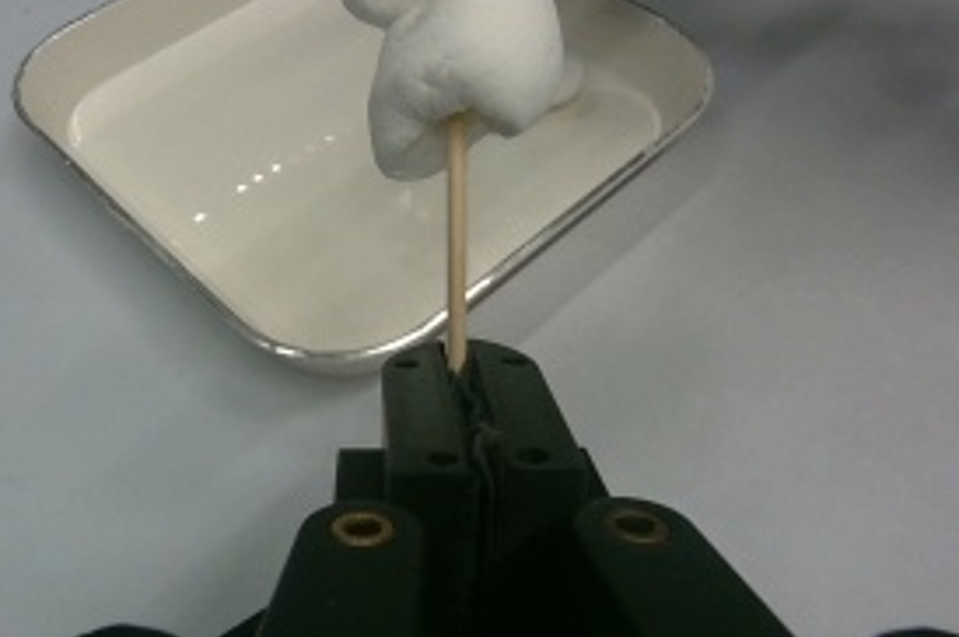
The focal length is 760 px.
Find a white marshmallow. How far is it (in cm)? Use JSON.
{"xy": [470, 47], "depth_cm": 11.0}
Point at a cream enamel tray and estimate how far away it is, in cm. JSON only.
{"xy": [194, 92], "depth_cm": 23.0}
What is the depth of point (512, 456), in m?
0.08
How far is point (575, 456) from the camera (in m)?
0.08
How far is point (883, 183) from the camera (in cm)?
20.3
